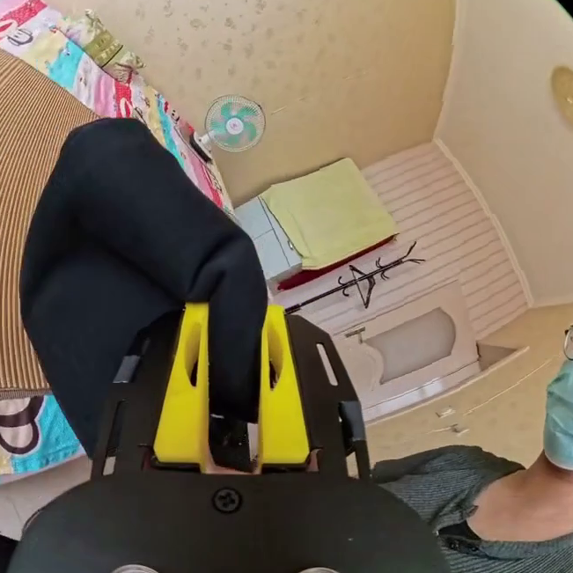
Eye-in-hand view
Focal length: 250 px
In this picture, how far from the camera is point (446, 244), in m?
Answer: approx. 2.826 m
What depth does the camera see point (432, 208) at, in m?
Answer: approx. 2.940 m
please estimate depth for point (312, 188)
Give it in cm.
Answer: approx. 289.1 cm
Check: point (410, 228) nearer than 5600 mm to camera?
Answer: yep
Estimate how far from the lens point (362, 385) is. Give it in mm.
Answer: approx. 2833 mm
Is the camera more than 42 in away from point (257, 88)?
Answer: yep
